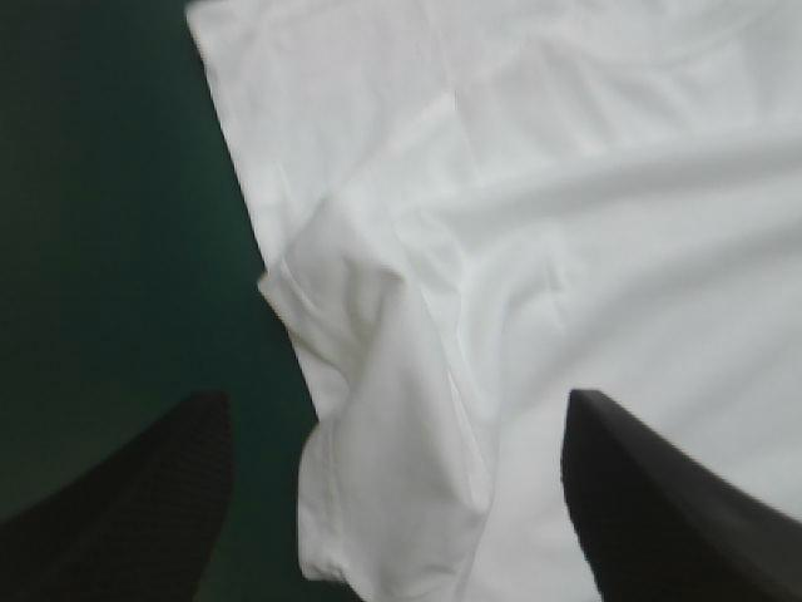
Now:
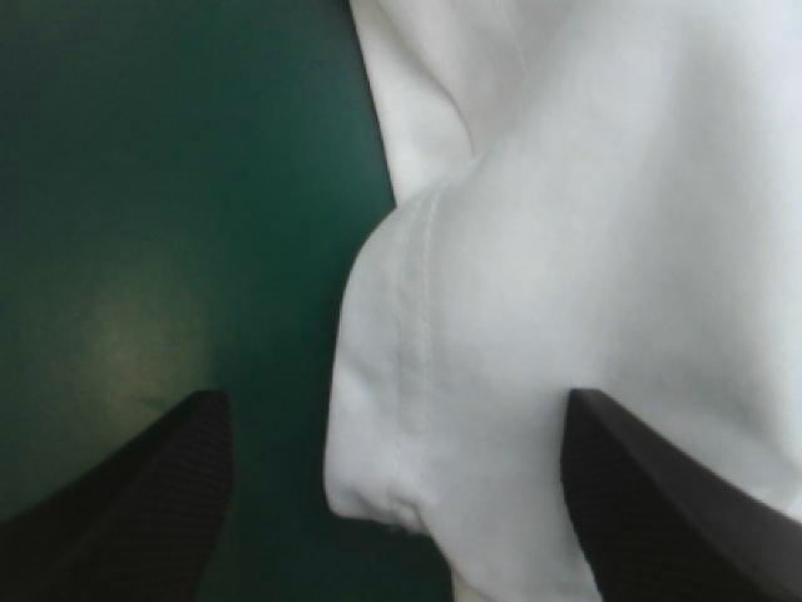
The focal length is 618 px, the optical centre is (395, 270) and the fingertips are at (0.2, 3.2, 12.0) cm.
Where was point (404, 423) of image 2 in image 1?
[331, 529]
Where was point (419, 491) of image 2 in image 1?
[340, 562]
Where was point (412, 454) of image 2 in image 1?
[336, 544]
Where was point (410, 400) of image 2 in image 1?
[332, 517]
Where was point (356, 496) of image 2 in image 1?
[313, 567]
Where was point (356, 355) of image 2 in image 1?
[306, 498]
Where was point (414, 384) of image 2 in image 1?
[333, 509]
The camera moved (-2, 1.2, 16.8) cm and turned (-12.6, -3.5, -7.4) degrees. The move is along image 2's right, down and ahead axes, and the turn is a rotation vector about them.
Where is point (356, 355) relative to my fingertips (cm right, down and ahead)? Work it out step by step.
Same point in image 1: (306, 498)
Lens distortion: small, but the point shifts too little to triangulate reliably
Estimated depth ≈ 13.4 cm
Right of the camera = (x - centre x) · depth / focal length = (356 - 395) · 13.4 / 618 = -0.8 cm
Down from the camera = (y - centre y) · depth / focal length = (355 - 270) · 13.4 / 618 = 1.8 cm
From the fingertips = (right, down, depth) - fingertips = (-0.8, 1.8, 13.4) - (0.2, 3.2, 12.0) = (-1.0, -1.4, 1.4) cm
Is that point where the fingertips would close? no
